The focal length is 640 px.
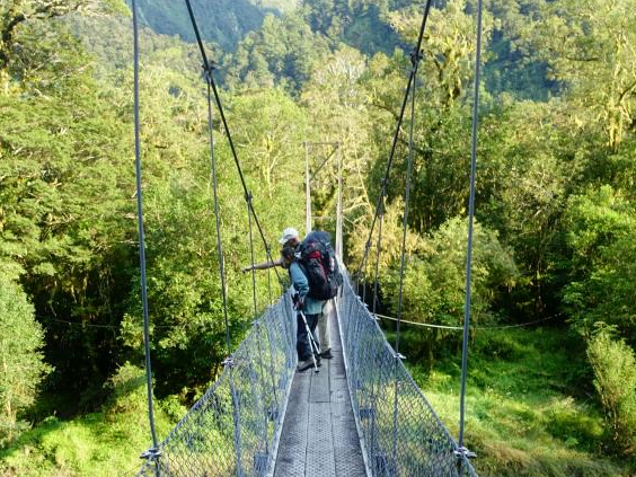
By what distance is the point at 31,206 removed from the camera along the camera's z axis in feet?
32.6

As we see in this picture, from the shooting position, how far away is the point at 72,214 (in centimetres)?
1051

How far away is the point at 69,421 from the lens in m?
10.00

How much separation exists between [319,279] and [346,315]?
216 centimetres

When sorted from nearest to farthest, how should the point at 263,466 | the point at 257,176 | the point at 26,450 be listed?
1. the point at 263,466
2. the point at 26,450
3. the point at 257,176

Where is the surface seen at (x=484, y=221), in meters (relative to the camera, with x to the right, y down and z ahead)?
(3.44, -0.31, 13.53)

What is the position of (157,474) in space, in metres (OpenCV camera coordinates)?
(-0.35, 0.52, 1.35)

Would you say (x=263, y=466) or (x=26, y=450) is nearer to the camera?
(x=263, y=466)

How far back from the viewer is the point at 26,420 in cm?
1035

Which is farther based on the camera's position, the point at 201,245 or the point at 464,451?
the point at 201,245

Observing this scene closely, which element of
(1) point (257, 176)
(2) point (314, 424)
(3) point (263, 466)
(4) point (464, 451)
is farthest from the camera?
(1) point (257, 176)

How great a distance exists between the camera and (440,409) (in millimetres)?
9916

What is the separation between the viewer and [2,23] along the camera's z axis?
9987 mm

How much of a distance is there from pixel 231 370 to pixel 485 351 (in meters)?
10.3

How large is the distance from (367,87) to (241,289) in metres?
7.82

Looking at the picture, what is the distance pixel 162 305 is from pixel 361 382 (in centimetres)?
685

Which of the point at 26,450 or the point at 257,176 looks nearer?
the point at 26,450

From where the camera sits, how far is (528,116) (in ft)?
48.5

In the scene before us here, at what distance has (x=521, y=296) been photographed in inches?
544

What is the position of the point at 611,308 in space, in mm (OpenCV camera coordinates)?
(4702, 1148, 10371)

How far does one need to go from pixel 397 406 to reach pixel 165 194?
29.1 feet

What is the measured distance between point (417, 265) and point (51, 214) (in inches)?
254

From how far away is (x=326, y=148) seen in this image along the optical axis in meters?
15.8
